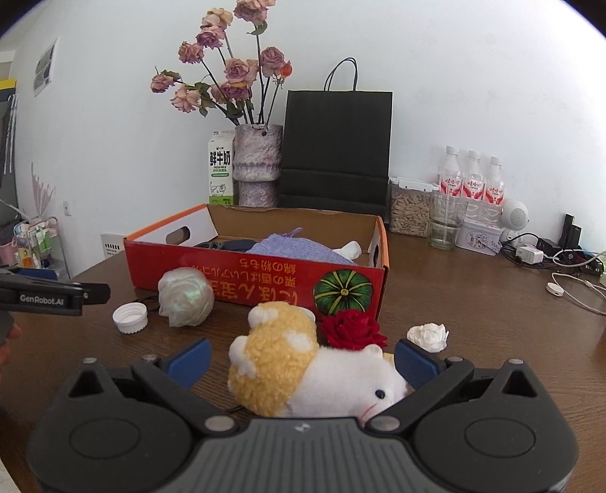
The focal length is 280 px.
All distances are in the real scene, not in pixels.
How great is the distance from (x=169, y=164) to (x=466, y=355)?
39.38 inches

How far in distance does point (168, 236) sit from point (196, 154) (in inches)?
21.37

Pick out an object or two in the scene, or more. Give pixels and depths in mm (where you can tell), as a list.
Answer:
- crumpled iridescent bag (186, 296): 255 mm
- red cardboard box (235, 273): 294 mm
- white cap (130, 313): 267 mm
- glass (445, 224)
- crumpled tissue (428, 336): 250 mm
- purple pouch (299, 247): 357 mm

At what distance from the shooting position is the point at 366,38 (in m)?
0.537

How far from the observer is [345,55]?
57.5 centimetres

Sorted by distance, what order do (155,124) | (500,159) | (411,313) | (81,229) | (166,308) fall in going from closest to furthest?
(166,308) < (411,313) < (500,159) < (155,124) < (81,229)

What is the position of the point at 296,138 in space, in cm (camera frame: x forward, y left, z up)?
(61.1, 1.7, 32.0)

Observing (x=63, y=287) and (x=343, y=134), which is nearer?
(x=63, y=287)

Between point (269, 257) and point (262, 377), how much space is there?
14.1cm

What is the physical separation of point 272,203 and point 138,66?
2.732ft

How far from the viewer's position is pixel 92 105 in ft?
2.786

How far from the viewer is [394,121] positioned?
618 mm

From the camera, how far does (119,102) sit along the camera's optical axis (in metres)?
0.811

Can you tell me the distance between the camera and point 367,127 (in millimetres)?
549

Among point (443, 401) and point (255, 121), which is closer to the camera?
point (443, 401)

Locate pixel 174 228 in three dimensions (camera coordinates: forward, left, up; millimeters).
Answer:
(423, 210, 74)

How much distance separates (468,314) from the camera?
31.8 cm

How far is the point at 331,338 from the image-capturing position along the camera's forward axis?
238mm
